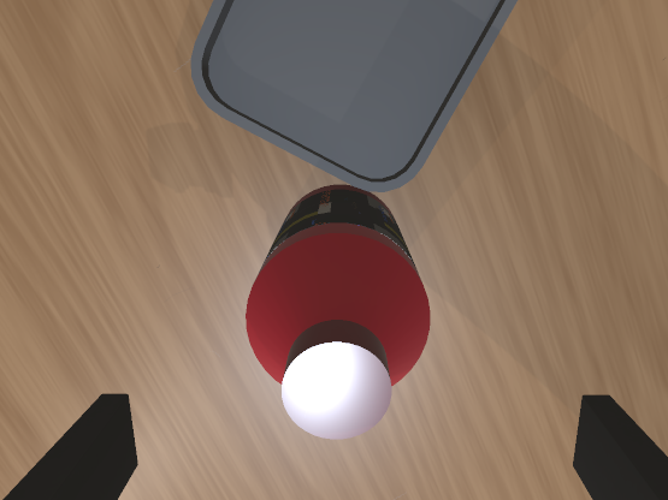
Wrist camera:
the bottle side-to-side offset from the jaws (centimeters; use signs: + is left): +0.5
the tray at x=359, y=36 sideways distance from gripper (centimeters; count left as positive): -0.2
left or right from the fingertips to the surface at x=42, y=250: left
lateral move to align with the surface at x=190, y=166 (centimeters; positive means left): +8.7
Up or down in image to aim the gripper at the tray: up
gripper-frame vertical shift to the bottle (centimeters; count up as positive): +0.7
